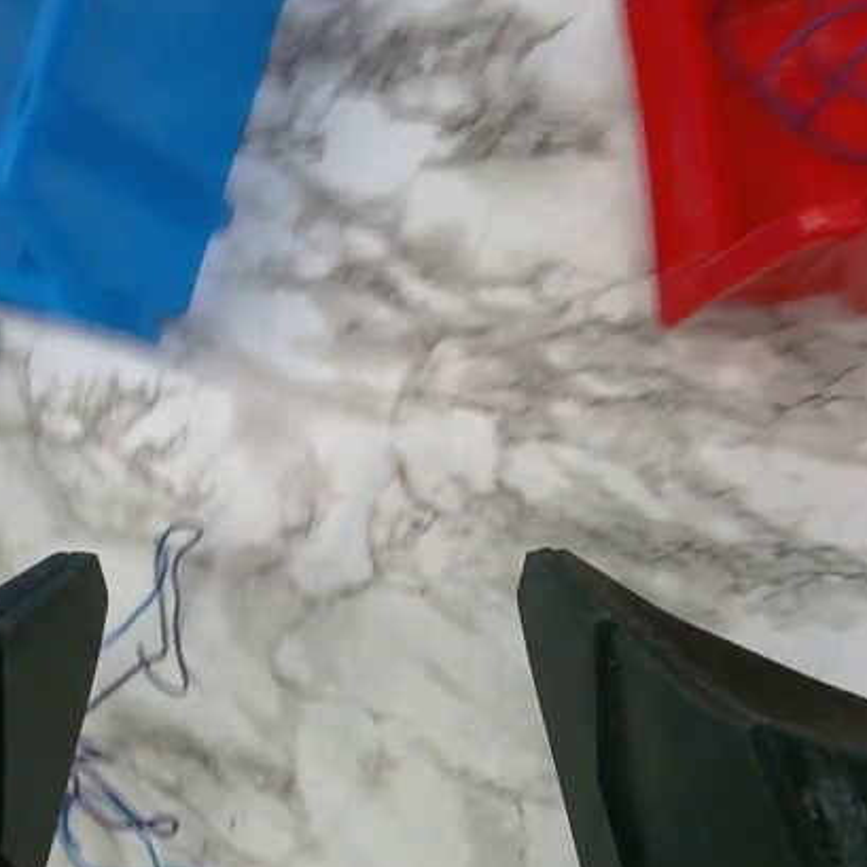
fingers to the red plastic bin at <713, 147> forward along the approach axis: 137 millimeters.
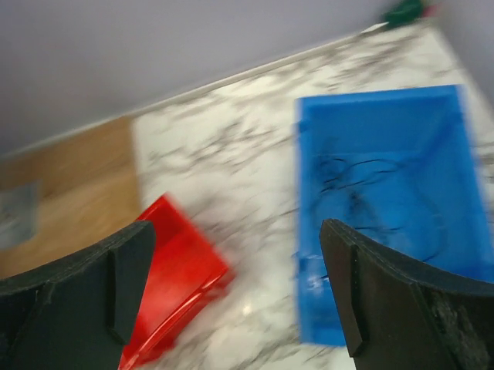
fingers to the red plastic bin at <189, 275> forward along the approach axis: 81 millimeters.
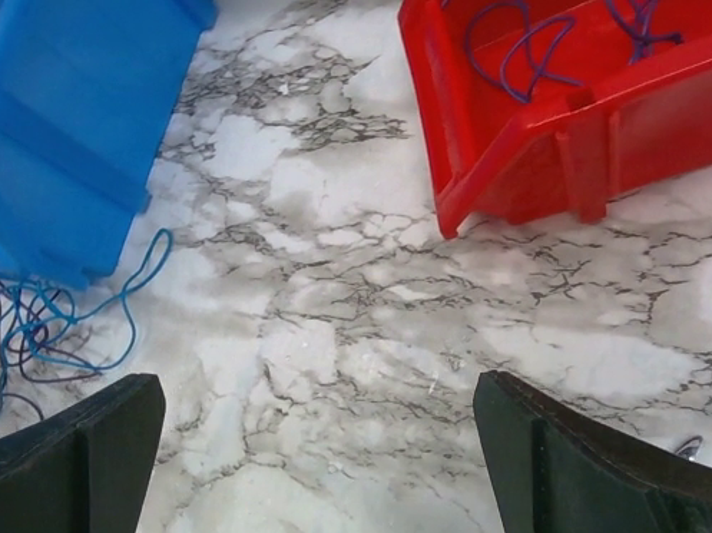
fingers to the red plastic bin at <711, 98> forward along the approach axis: 73 millimeters.
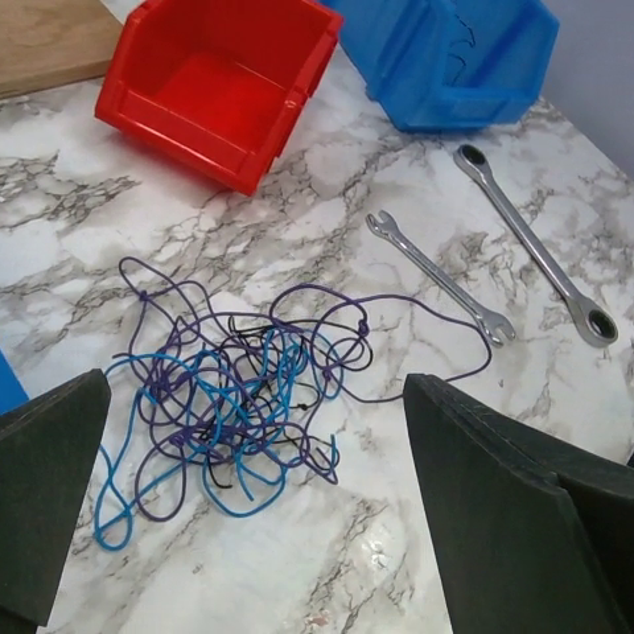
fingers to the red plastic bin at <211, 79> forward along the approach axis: 359 millimeters.
